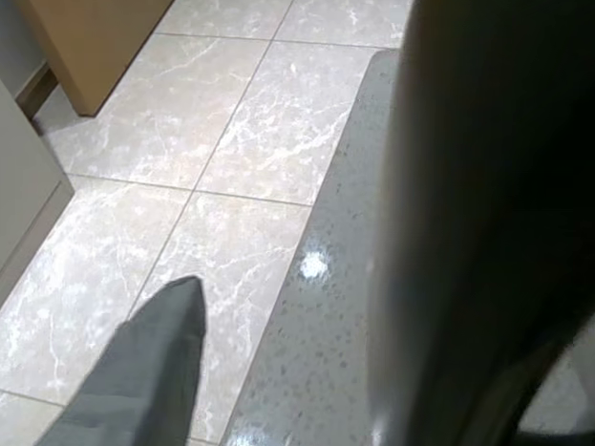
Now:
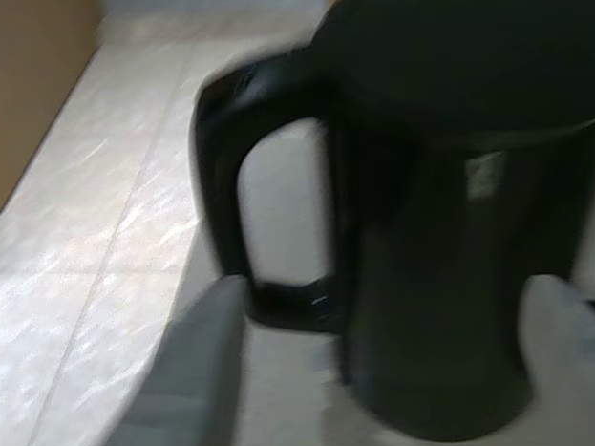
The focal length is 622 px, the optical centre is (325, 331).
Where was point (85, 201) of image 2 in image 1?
[186, 110]
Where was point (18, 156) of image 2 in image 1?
[121, 51]
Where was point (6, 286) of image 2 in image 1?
[93, 195]
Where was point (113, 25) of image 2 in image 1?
out of view
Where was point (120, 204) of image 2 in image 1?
[223, 117]
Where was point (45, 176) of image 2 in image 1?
[147, 77]
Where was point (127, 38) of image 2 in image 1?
out of view
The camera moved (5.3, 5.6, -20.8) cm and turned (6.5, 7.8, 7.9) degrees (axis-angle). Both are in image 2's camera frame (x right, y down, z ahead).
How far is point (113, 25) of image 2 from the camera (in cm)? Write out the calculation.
Same point in image 1: out of view, so can't triangulate
Depth by eye ≈ 267.5 cm
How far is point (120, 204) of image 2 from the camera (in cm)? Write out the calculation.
Same point in image 1: (223, 117)
Lens distortion: small
Corrected for the turn = (223, 117) rotated by (-6.5, -7.8, -7.9) degrees = (114, 209)
Disparity in x = 114 - 120 = -6 px, too small to triangulate
Depth by eye ≈ 193.3 cm
